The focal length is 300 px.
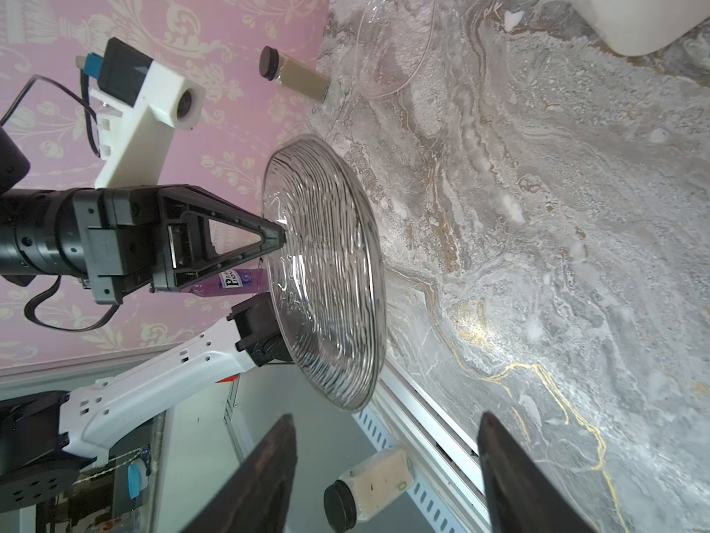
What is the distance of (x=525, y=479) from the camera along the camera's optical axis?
6.4cm

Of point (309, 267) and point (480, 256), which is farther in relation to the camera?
point (480, 256)

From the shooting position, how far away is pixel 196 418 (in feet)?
3.069

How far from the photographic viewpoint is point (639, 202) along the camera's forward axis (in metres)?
0.209

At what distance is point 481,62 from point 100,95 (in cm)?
33.1

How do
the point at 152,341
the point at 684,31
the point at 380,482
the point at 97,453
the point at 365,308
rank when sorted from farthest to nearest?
the point at 152,341 → the point at 97,453 → the point at 380,482 → the point at 684,31 → the point at 365,308

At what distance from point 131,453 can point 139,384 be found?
2.480 ft

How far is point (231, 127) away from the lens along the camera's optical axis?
603 mm

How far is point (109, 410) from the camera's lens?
0.376m

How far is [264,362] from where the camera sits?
0.432 meters

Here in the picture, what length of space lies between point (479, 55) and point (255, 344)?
0.418m

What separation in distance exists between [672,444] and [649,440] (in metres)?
0.013

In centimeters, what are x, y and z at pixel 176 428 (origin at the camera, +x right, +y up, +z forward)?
(-50.0, -42.8, 91.4)

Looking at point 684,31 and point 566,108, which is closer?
point 684,31

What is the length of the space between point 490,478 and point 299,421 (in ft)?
1.940

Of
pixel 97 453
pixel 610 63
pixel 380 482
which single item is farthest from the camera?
pixel 97 453

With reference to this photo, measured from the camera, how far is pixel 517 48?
10.98 inches

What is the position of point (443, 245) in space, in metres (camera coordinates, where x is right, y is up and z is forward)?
(0.106, 0.024, 0.348)

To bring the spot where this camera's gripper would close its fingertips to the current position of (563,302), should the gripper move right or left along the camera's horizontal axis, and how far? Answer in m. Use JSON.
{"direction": "right", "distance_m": 0.178}

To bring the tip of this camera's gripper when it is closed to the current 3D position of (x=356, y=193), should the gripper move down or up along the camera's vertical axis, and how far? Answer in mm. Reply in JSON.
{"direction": "up", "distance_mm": 83}

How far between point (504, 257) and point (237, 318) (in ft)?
1.130

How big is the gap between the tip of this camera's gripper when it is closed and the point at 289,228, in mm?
159

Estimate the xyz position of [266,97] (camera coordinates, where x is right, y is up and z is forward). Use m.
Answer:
(-0.174, 0.317, 0.613)

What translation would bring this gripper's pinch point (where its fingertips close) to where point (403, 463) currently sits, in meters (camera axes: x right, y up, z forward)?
(0.053, -0.183, 0.281)

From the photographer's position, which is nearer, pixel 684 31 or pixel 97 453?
pixel 684 31

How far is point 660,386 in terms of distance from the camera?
0.201 meters

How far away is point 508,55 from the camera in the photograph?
0.286 m
